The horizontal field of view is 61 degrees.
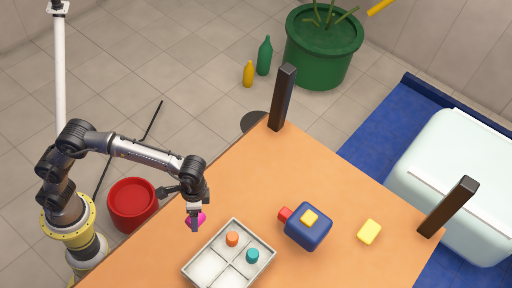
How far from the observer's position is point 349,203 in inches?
65.70

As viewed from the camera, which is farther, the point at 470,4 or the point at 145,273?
the point at 470,4

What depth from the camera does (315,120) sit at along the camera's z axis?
2959 millimetres

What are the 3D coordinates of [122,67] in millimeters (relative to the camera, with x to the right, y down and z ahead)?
(-940, -539, 3067)

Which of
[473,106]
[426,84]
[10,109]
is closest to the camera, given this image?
[10,109]

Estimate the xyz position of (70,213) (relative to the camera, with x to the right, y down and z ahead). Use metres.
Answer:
(-0.583, 0.218, 1.368)

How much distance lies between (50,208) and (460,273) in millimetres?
1964

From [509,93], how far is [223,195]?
7.868 feet

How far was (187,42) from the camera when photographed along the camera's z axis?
129.49 inches

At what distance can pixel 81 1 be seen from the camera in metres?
3.300

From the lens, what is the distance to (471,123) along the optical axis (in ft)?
7.514

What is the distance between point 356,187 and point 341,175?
7.5 cm

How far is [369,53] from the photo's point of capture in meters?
3.429

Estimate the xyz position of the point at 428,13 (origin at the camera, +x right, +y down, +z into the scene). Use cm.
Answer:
(121.0, -91.5, 305.3)

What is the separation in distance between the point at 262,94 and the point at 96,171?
121.2 centimetres

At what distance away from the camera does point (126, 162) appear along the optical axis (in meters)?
2.609

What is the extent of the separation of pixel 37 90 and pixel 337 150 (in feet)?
6.584

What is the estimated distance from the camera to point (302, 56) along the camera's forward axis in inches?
114.23

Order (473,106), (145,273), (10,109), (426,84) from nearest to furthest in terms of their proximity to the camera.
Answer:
(145,273)
(10,109)
(426,84)
(473,106)

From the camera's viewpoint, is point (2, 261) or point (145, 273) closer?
point (145, 273)

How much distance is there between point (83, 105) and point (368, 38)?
221.9cm

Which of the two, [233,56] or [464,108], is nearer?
[464,108]

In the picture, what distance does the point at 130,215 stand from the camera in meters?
2.194
